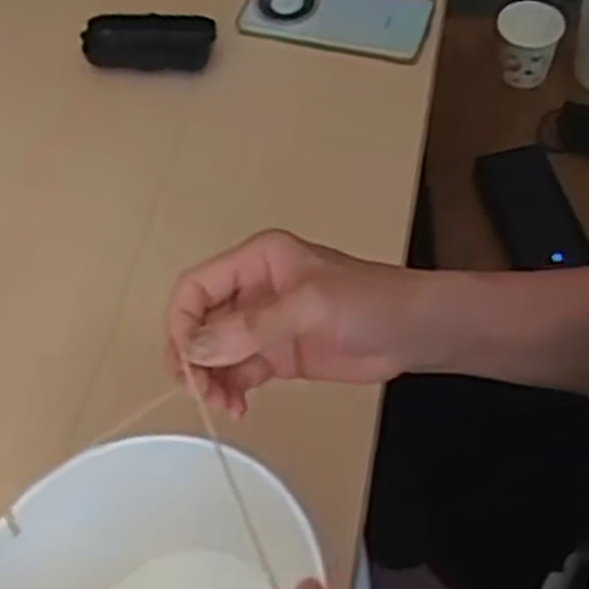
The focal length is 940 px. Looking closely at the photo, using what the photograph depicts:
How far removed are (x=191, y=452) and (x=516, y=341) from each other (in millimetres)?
178

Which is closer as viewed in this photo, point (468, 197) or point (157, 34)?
point (157, 34)

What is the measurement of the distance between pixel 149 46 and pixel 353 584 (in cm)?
48.6

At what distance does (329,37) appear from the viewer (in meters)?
0.827

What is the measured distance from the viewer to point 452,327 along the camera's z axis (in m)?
0.482

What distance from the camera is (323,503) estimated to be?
624 mm

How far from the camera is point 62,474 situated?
473 millimetres

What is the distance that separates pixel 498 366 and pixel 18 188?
59.3 cm

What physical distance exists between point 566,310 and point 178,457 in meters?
0.216

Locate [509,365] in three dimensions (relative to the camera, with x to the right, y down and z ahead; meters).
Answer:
(0.116, 0.038, 0.501)

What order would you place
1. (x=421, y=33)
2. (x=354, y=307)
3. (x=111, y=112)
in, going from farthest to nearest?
(x=111, y=112)
(x=421, y=33)
(x=354, y=307)

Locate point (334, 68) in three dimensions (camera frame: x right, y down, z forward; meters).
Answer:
(0.037, -0.207, 0.850)

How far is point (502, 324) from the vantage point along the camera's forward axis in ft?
1.606

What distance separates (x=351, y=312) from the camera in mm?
458

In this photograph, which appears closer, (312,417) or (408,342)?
(408,342)

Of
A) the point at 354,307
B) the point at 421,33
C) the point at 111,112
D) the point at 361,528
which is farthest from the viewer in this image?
the point at 111,112

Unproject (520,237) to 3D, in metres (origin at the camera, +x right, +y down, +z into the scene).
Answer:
(0.221, -0.056, 0.905)

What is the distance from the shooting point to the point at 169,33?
821 mm

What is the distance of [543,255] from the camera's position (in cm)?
90.9

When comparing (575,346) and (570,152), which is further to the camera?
(570,152)

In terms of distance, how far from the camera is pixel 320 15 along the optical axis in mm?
838

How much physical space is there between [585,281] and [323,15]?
435mm

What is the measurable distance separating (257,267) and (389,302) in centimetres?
6.9
